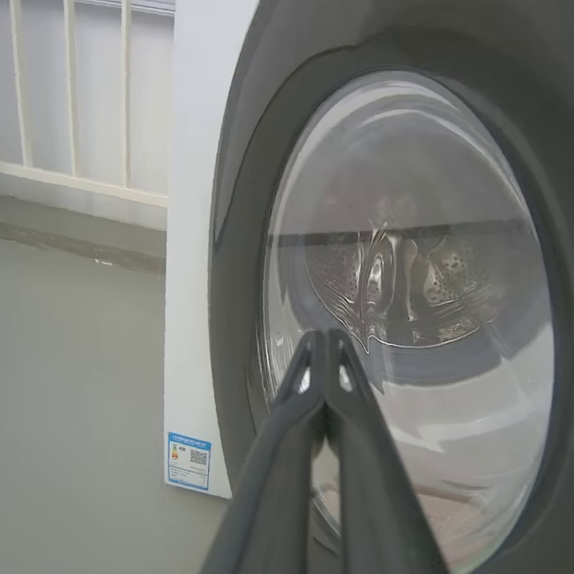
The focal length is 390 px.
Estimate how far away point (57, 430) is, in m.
0.736
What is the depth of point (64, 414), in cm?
77.7
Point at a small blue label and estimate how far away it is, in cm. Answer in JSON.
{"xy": [186, 449], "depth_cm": 61.0}
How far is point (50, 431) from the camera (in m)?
0.732
